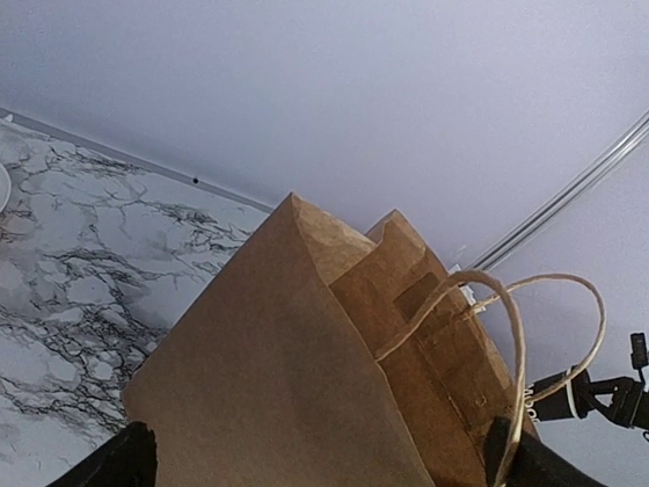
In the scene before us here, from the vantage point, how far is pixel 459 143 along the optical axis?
70.4 centimetres

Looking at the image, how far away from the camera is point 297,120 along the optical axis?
609 millimetres

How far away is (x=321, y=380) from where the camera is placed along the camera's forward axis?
0.177 m

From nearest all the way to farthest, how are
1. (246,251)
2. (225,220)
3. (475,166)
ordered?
(246,251) < (225,220) < (475,166)

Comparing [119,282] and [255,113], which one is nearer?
[119,282]

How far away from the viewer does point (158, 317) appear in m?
0.438

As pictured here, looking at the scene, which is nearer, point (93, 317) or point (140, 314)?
point (93, 317)

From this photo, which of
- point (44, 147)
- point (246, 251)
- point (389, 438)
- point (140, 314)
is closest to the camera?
point (389, 438)

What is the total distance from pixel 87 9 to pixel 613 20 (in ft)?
2.890

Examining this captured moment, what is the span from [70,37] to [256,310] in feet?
1.647

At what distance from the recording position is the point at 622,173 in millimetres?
754

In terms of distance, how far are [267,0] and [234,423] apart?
0.497 meters

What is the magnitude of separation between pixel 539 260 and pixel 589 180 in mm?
242

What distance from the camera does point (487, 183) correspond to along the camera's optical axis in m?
0.798

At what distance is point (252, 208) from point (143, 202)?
20.5 cm

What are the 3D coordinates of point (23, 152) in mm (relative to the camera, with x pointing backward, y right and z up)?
(-432, -426, 129)

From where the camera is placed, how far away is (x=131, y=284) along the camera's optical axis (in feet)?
1.444

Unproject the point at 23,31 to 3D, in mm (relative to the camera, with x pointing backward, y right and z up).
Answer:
(-385, -426, 302)

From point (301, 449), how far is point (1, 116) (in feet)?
2.094

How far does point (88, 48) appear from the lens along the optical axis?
43.9cm

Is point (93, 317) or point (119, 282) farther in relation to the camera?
point (119, 282)

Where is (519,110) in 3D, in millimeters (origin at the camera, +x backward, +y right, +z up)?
(-660, 376, 254)

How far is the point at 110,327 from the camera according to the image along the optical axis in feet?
1.279
